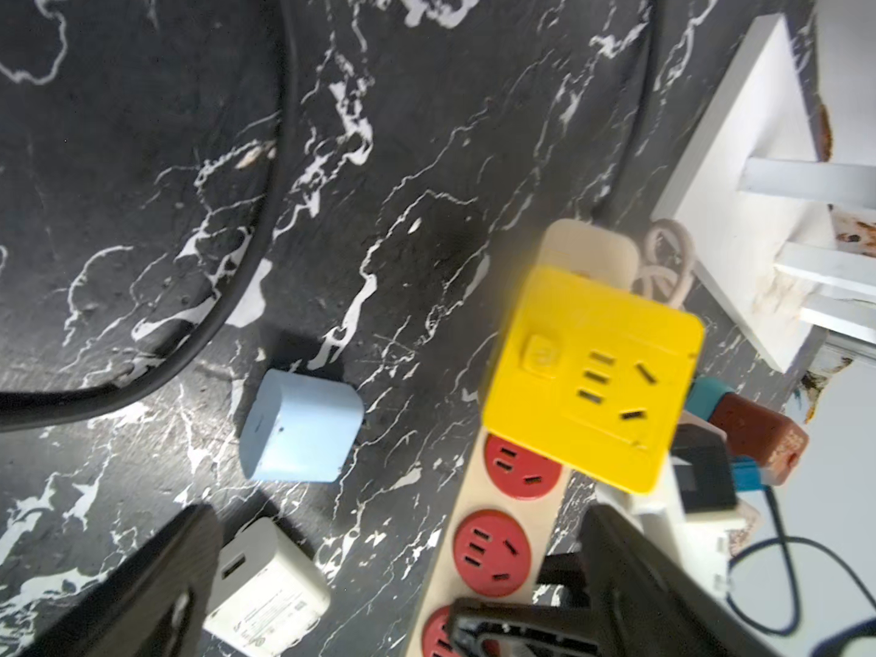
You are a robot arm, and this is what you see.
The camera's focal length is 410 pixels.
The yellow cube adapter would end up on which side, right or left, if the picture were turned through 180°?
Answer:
left
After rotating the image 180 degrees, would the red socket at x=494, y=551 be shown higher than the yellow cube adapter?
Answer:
yes
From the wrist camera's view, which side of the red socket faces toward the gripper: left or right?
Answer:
left
